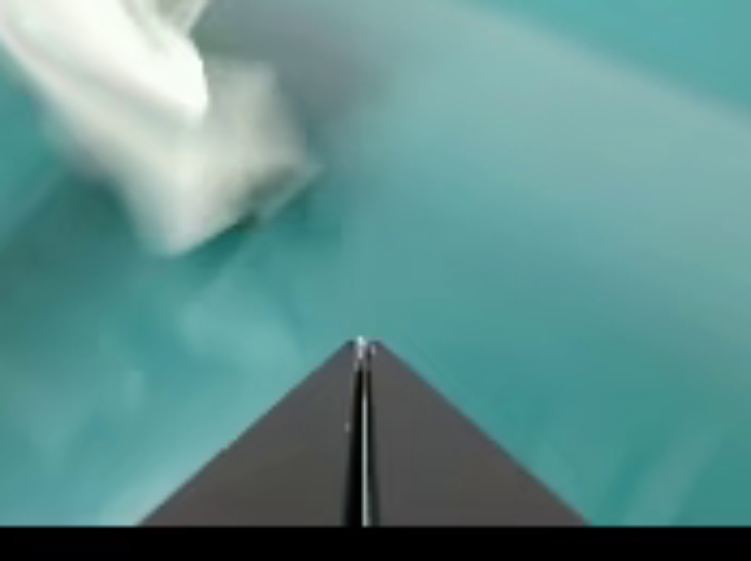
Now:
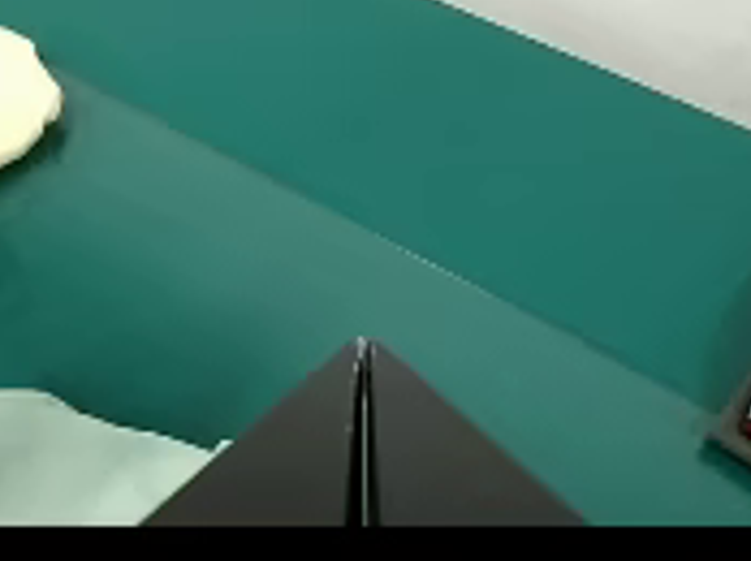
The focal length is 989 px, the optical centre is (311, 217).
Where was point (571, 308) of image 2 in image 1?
[651, 62]
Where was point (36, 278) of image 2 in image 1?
[39, 101]
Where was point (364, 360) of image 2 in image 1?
on the gripper
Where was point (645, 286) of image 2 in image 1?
[740, 26]
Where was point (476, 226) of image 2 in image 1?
out of view
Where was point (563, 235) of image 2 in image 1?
out of view
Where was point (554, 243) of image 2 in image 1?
out of view
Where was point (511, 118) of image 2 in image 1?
out of view
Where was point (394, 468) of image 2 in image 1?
on the gripper
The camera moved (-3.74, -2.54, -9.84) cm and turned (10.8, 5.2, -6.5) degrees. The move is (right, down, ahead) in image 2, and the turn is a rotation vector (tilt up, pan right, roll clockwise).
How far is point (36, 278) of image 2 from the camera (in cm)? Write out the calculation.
In image 1: (39, 101)
Lens distortion: small
Without the rotation = (39, 101) rotated by (-10.8, -5.2, 6.5) degrees = (-53, 251)
Disparity in x = -53 − 36 = -89 px
Pixels from centre = -53 − 311 = -364 px
Depth = (focal length × move right − pixels from centre × move ahead) / disparity = (989 × (-3.74) − (-364) × (-9.84)) / (-89) = (-3698.86 − 3581.76) / (-89) = -7280.62 / (-89) = 81.8 cm
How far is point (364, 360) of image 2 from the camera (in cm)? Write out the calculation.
In image 1: it moves with the camera, so can't triangulate
Depth ≈ 15.8 cm
